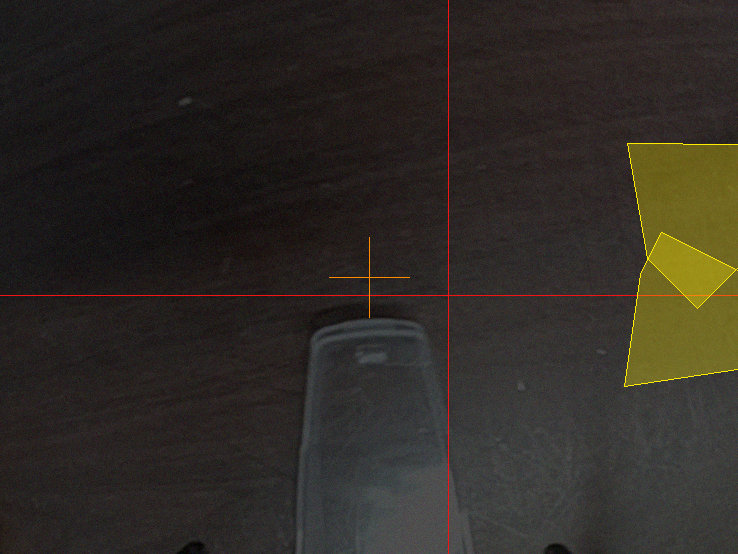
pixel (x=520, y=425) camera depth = 191 mm.
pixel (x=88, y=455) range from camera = 179 mm.
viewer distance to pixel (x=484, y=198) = 182 mm.
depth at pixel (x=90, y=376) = 177 mm.
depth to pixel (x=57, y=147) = 169 mm.
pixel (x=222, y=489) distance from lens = 184 mm.
